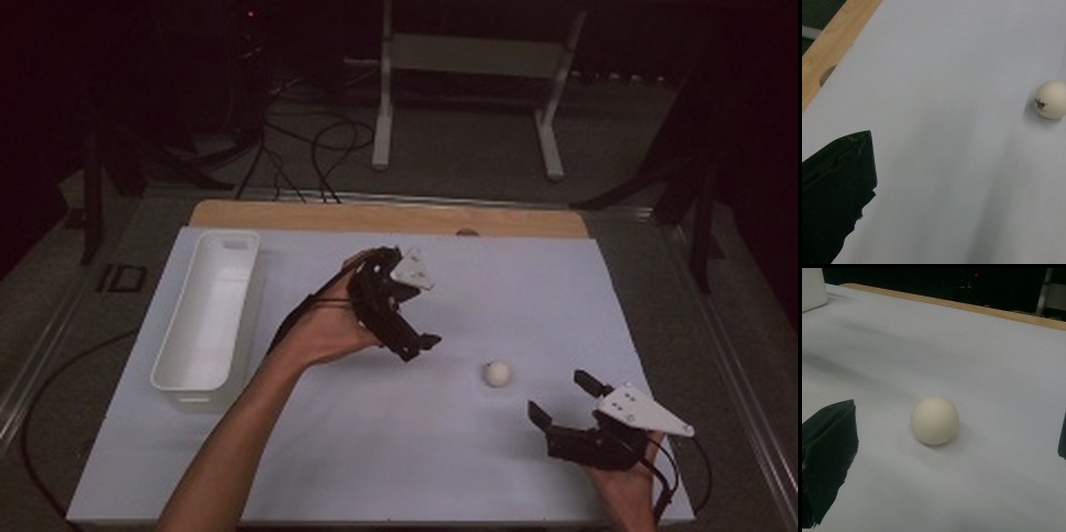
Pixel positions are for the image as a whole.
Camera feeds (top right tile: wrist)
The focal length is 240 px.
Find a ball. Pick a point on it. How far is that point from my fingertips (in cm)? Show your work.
Where the fingertips would meet: pixel (990, 148), depth ≈ 11.4 cm
Ball: pixel (1055, 99), depth ≈ 23.4 cm
Forward = object depth − fingertip depth = 23.4 − 11.4 = 12.0 cm
Right of the fingertips ≈ 7.4 cm
Down from the fingertips ≈ -4.0 cm
Total distance = √(forward² + right² + down²) = √(12.0² + 7.4² + (-4.0)²) = 14.7 cm
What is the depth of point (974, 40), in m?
0.332
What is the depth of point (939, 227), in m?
0.228
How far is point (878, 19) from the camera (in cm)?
37.9
